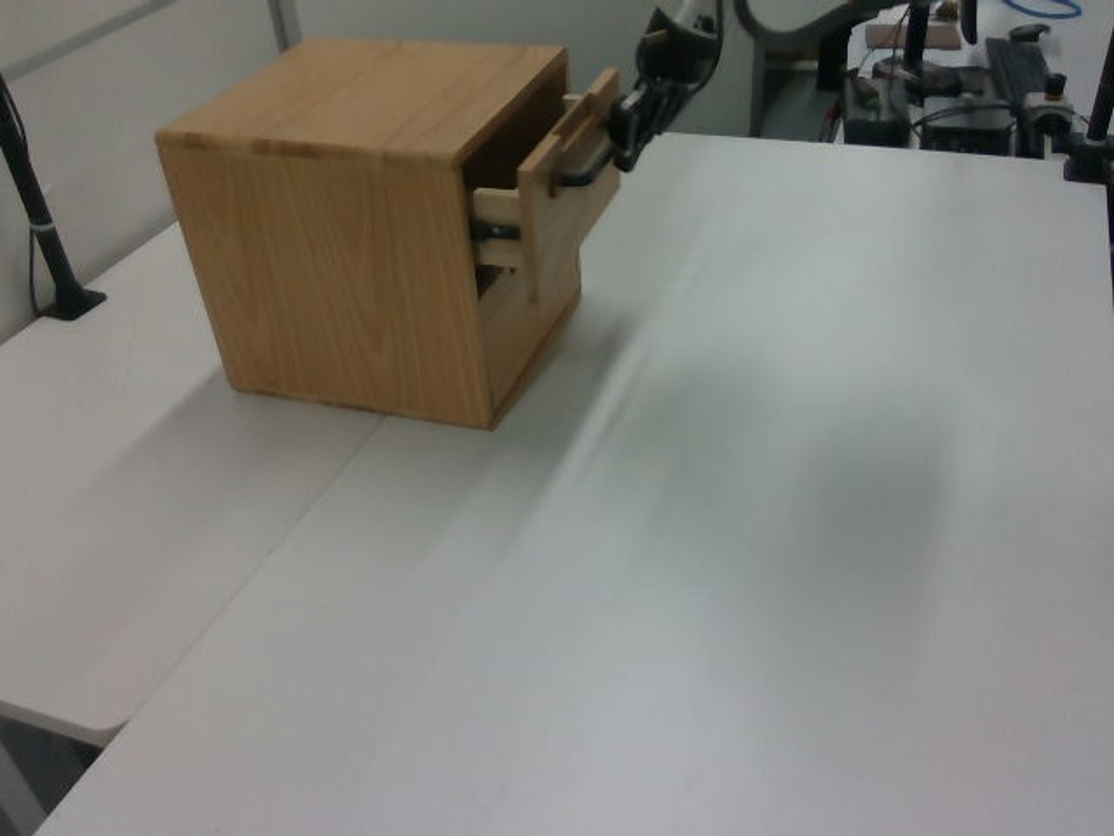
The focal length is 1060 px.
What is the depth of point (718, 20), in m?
1.017
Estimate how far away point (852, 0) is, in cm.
87.6
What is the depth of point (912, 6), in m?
0.867
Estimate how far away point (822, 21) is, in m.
0.891
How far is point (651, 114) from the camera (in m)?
1.110
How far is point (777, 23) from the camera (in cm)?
89.9
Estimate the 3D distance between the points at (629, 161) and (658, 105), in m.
0.078
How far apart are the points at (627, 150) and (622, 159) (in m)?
0.012
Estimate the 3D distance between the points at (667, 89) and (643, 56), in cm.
4.8
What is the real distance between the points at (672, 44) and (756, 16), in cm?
15.2
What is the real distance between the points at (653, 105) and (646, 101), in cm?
1.8
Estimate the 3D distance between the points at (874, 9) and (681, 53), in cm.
22.2
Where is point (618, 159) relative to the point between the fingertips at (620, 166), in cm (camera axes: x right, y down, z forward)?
-0.3, -0.3, -2.0
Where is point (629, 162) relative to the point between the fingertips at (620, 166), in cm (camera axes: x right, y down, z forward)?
0.8, 0.1, -1.9
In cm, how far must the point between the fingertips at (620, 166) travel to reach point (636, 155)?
2.2
